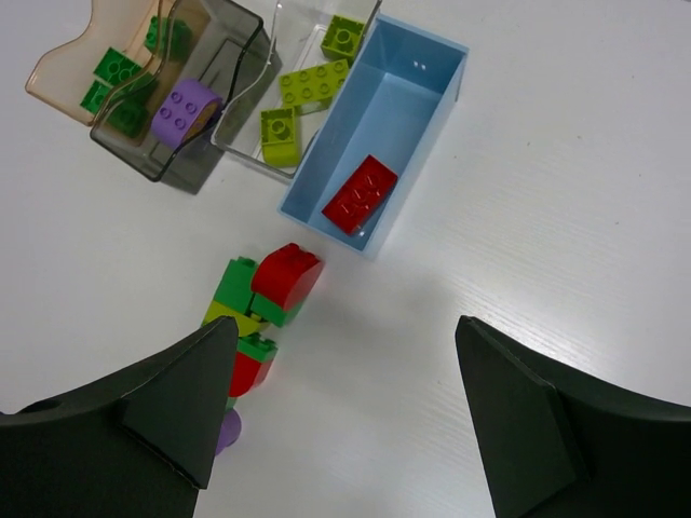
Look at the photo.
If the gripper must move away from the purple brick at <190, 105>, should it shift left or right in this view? right
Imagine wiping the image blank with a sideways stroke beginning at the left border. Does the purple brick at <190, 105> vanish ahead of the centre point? yes
